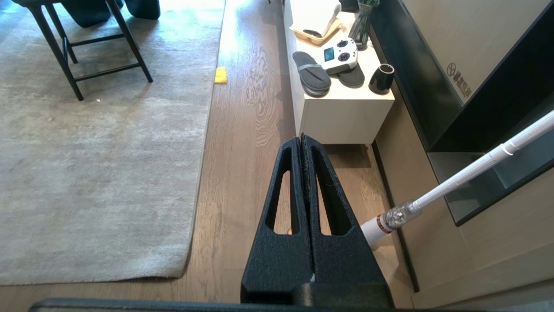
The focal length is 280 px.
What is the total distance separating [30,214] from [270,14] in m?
2.06

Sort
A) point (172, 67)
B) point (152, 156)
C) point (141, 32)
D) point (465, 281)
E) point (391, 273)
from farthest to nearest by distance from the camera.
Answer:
point (141, 32), point (172, 67), point (152, 156), point (391, 273), point (465, 281)

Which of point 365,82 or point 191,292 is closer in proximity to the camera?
point 191,292

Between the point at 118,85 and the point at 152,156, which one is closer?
the point at 152,156

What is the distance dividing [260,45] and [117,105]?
1.05 metres

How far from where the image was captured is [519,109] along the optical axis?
33.44 inches

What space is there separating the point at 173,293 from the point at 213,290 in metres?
0.15

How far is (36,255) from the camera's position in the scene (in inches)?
43.07

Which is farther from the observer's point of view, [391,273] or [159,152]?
[159,152]

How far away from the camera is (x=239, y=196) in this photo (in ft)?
4.25

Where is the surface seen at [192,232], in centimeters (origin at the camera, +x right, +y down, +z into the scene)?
(-35.2, 32.2, 118.4)

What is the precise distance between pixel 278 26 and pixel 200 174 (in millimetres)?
1450

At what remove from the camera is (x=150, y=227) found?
118.6 centimetres

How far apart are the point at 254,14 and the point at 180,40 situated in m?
0.68

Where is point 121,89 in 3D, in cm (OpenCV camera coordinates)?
(-92.2, -41.2, 165.8)

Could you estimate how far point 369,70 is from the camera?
1242mm

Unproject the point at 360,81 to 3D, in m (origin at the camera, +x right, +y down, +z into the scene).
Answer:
(0.367, -0.325, 1.175)

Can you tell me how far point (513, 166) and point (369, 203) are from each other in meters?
0.60

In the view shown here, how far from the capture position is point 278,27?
2175 mm

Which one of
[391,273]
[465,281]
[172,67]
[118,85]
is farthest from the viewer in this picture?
[172,67]

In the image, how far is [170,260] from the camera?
3.538 ft

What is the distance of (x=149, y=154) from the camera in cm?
140.3

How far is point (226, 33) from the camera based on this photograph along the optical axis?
208.3cm
